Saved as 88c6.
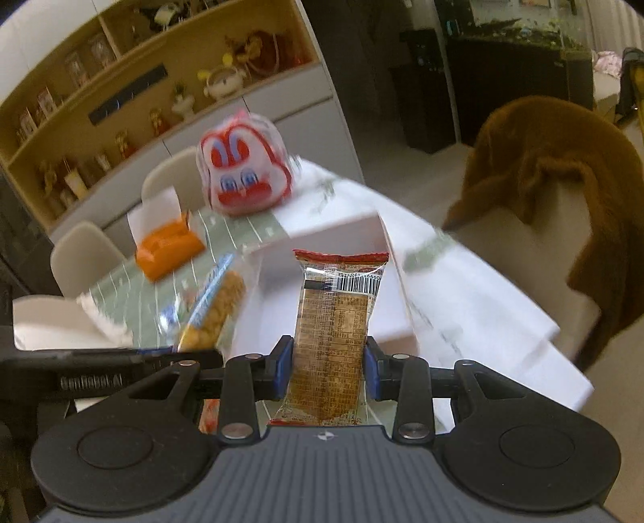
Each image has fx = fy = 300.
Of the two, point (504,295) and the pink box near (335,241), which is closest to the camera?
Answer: point (504,295)
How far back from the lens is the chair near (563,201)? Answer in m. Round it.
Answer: 0.43
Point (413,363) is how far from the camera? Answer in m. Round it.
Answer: 0.09
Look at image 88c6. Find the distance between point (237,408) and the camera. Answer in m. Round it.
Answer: 0.06
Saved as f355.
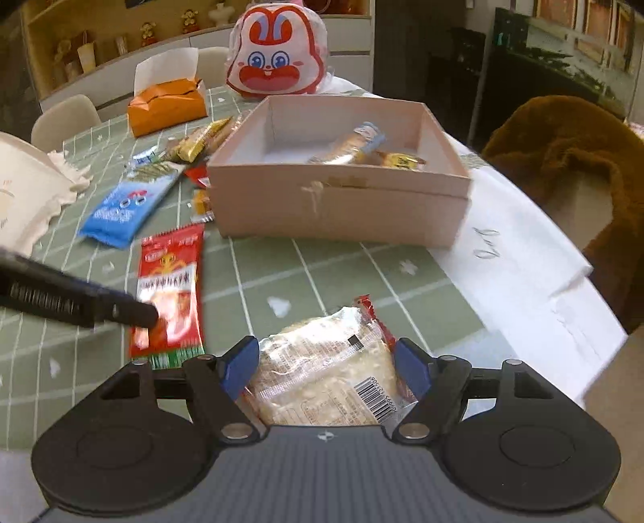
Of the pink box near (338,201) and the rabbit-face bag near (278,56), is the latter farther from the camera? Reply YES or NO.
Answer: YES.
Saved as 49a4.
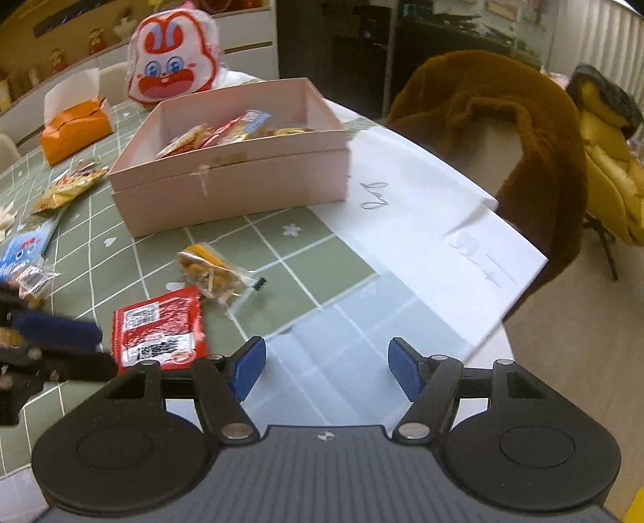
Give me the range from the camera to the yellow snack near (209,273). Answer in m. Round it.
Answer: 0.19
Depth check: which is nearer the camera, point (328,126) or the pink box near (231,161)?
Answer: pink box near (231,161)
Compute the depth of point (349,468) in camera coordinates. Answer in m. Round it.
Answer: 0.05
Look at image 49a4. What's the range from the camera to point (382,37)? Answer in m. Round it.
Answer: 1.70
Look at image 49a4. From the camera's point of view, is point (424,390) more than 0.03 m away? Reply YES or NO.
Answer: YES.
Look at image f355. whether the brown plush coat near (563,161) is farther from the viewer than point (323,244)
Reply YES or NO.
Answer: YES.
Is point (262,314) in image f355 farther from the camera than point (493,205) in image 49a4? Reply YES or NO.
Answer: NO.
